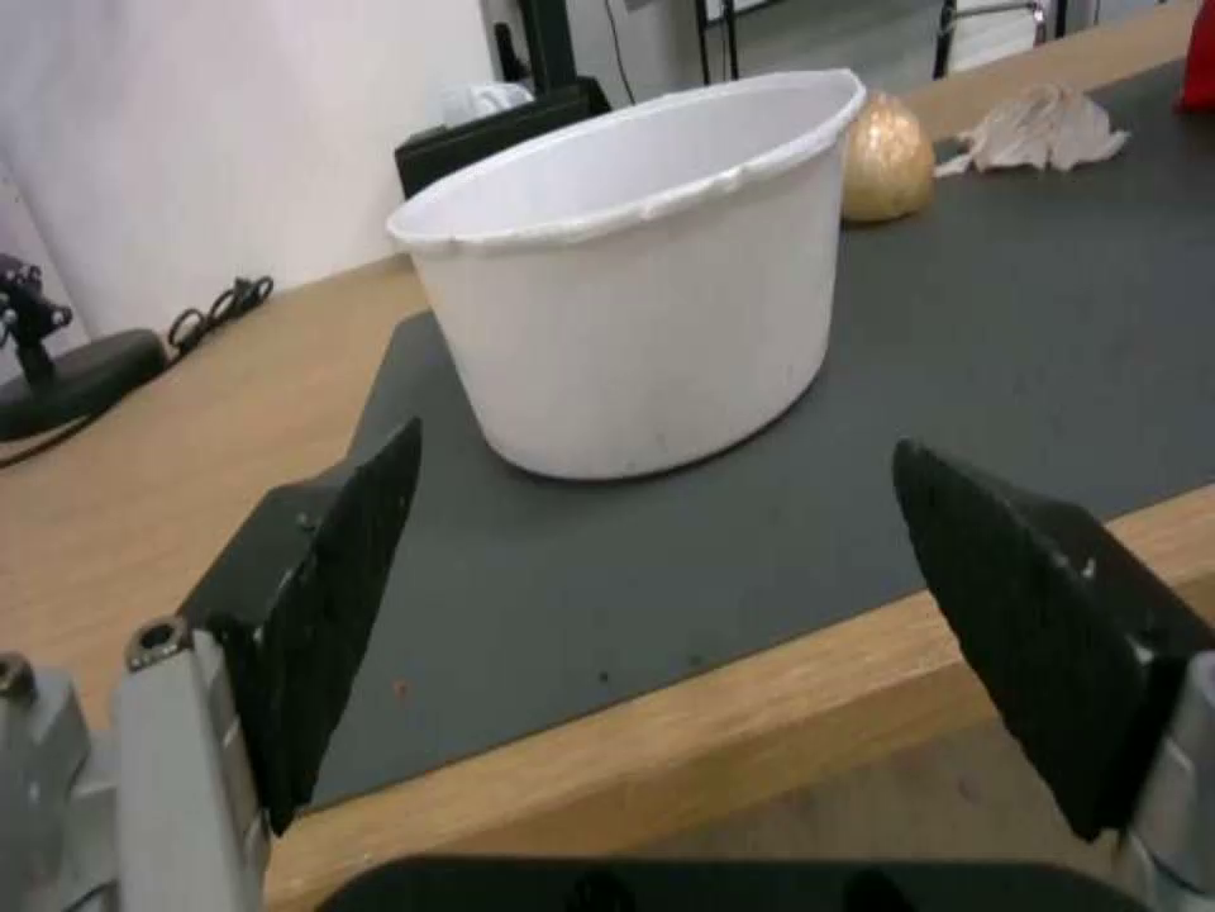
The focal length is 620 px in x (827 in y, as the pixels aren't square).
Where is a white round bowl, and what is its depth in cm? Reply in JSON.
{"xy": [644, 271], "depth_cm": 21.3}
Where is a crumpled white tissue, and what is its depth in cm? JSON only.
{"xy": [1039, 127], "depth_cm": 44.2}
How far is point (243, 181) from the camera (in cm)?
71.0
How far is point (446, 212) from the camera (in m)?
0.34
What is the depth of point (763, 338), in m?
0.24
